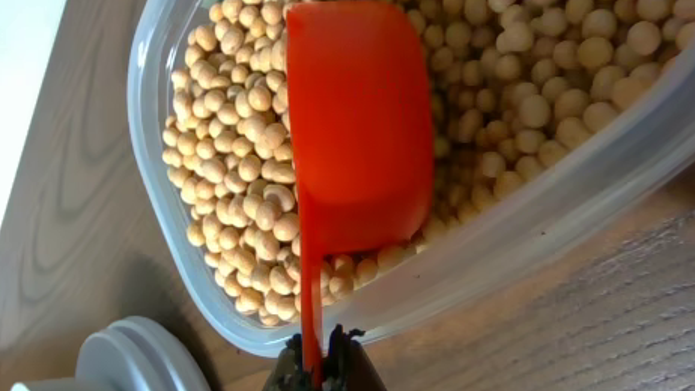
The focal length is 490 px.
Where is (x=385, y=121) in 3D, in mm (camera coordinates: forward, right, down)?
(104, 8, -16)

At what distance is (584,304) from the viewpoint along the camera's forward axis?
0.485 feet

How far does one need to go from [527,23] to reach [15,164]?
550 millimetres

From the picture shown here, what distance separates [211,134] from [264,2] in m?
0.042

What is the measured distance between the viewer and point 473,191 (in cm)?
12.3

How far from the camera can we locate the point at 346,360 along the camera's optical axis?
8.0 cm

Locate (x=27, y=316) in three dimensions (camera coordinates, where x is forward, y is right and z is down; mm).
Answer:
(538, -376, 142)

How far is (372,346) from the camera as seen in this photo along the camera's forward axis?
0.202m

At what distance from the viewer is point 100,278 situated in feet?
1.260

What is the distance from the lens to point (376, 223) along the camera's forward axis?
10.9 centimetres

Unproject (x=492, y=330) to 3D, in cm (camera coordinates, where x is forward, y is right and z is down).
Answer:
(16.7, 4.9, 4.5)

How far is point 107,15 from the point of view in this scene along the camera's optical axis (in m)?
0.328

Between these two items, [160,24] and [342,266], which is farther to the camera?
[160,24]

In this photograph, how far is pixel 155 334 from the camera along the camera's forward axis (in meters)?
0.292

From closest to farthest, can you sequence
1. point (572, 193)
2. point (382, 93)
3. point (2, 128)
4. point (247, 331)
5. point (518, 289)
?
point (572, 193) → point (382, 93) → point (247, 331) → point (518, 289) → point (2, 128)

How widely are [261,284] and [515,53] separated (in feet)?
0.294

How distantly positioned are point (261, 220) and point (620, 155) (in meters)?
0.090

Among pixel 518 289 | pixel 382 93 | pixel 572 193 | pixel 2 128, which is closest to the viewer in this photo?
pixel 572 193

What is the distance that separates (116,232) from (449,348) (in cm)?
27.5

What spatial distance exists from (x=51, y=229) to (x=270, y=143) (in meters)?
0.415

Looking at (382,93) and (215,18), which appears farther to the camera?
(215,18)

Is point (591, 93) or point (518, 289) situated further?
point (518, 289)

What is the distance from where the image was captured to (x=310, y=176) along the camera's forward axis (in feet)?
0.335
